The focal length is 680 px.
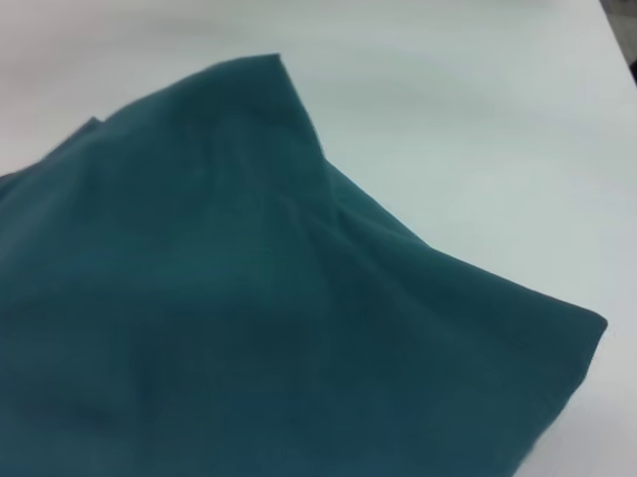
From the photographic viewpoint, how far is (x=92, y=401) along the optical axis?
0.237 m

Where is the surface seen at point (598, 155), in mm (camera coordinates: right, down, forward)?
(179, -53, 439)

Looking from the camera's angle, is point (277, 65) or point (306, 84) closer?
point (277, 65)

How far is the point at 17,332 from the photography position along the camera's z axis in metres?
0.245

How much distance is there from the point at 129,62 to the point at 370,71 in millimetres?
163

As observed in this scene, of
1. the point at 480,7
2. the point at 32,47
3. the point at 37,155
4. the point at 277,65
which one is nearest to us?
the point at 277,65

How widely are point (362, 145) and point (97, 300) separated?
215 millimetres

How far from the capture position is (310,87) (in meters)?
0.454

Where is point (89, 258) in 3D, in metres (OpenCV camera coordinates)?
(-0.088, 0.008, 0.262)

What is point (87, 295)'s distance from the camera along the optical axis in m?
0.253

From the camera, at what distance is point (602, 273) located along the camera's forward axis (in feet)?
1.210

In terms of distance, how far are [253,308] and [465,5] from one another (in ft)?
1.297

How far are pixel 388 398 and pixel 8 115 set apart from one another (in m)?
0.283

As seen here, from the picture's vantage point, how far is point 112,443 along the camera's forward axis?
23.2cm

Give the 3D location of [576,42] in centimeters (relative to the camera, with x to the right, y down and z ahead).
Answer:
(20.0, -15.3, 53.5)

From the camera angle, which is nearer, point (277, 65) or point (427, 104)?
point (277, 65)

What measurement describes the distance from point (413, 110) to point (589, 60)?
0.166 meters

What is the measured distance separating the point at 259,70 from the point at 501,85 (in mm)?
233

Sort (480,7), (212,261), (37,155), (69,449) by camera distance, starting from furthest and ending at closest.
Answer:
(480,7) > (37,155) > (212,261) > (69,449)

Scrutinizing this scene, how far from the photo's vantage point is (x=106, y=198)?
0.274 meters

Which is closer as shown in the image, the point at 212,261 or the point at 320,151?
the point at 212,261

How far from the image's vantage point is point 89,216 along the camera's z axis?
27.1 centimetres

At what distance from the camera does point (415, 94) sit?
46.3cm
